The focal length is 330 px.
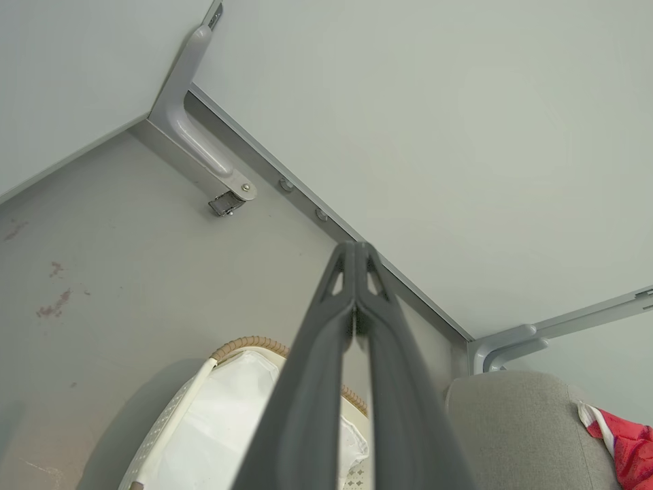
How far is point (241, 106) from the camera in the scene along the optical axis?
24.17 inches

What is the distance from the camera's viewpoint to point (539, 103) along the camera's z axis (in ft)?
1.56

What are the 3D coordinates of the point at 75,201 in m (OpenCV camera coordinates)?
(-0.354, -0.062, 0.475)

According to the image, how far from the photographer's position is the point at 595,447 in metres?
0.46

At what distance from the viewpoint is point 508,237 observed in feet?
2.13

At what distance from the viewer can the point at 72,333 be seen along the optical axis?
41.1 cm

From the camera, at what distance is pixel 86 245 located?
1.515 ft

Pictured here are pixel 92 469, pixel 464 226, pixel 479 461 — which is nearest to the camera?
pixel 92 469

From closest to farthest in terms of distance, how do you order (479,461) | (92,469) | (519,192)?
(92,469), (479,461), (519,192)

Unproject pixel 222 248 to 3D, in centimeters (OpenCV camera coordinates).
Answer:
(-18.2, 0.5, 59.5)

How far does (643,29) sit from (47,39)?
64.9 centimetres

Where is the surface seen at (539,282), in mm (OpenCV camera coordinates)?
(475, 84, 709)

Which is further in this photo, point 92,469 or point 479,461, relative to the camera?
point 479,461

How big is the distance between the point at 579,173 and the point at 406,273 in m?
0.40

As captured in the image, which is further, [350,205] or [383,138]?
[350,205]

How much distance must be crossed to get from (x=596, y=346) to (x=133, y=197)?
1.07m

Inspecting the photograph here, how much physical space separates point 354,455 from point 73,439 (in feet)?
1.10

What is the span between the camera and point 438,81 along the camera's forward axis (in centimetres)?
49.6

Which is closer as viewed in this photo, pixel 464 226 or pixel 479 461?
pixel 479 461

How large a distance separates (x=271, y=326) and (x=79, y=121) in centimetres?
40.1

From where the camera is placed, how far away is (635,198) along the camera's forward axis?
0.53m

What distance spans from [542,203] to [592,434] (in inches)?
15.00

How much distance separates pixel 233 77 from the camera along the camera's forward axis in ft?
1.90
